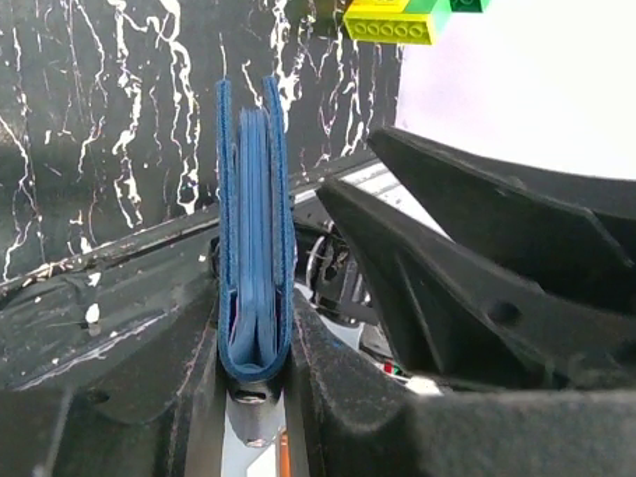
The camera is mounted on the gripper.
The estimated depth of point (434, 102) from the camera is 29.0 in.
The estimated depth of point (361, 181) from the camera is 28.3 in.
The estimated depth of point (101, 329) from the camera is 16.7 in.
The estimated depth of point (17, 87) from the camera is 12.3 in.
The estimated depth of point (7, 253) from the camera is 13.3 in.
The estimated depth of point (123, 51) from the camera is 14.5 in.
